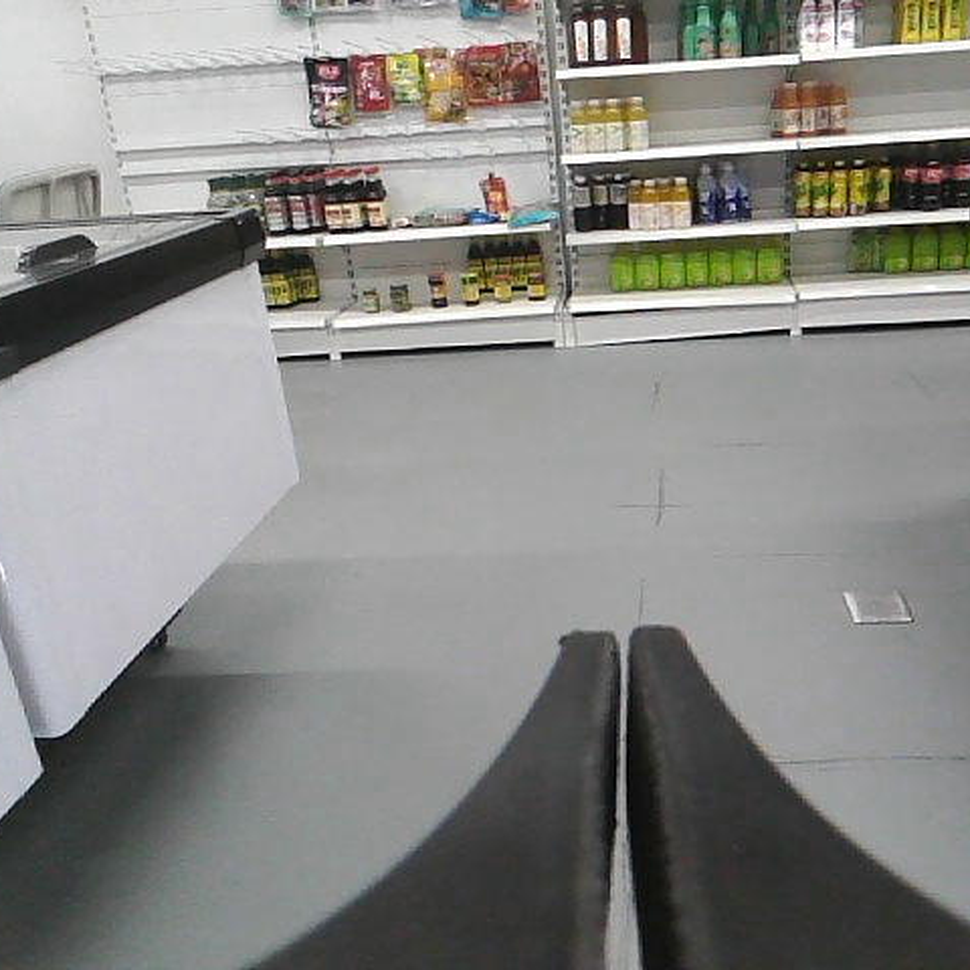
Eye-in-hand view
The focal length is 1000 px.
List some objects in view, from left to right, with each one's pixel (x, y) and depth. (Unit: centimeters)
1. snack bag: [328, 77]; 398.1 cm
2. snack bag: [372, 93]; 402.1 cm
3. white store shelf: [419, 316]; 401.2 cm
4. green bottle: [621, 263]; 402.4 cm
5. green bottle: [647, 275]; 403.9 cm
6. green bottle: [698, 259]; 400.4 cm
7. green bottle: [720, 259]; 400.4 cm
8. white store shelf: [762, 227]; 385.3 cm
9. green bottle: [770, 251]; 398.2 cm
10. white store shelf: [779, 294]; 390.3 cm
11. green bottle: [896, 245]; 396.0 cm
12. green bottle: [924, 255]; 397.5 cm

